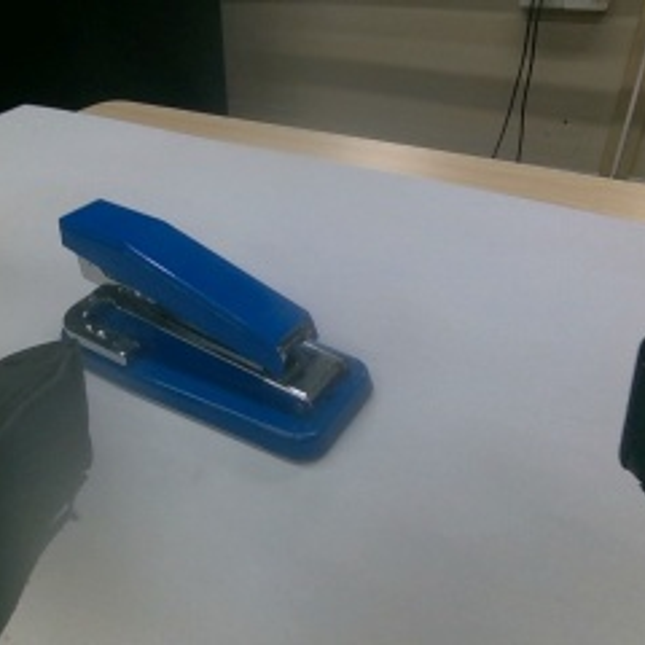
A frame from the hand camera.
What width must the gripper clear to close on the blue stapler seen at x=192, y=334 (cm)? Digits only.

5.8

Please tell me the depth of the blue stapler seen at x=192, y=334 as seen from the camera. Report lengths in cm. Digits only.

22.2

